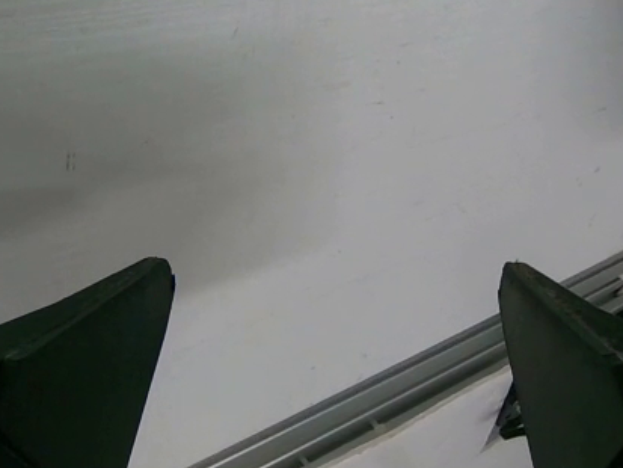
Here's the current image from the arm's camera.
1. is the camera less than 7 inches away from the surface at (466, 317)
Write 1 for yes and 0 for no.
0
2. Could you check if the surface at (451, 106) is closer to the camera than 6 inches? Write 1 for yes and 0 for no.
0
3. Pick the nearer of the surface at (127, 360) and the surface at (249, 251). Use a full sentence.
For the surface at (127, 360) versus the surface at (249, 251), closer to the camera is the surface at (127, 360).
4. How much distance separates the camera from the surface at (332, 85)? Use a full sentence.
Along the camera's viewing axis, the surface at (332, 85) is 9.2 inches out.
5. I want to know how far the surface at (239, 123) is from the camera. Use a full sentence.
The camera's distance to the surface at (239, 123) comes out to 8.7 inches.
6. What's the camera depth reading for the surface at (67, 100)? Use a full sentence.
Relative to the camera, the surface at (67, 100) sits at a depth of 7.2 inches.
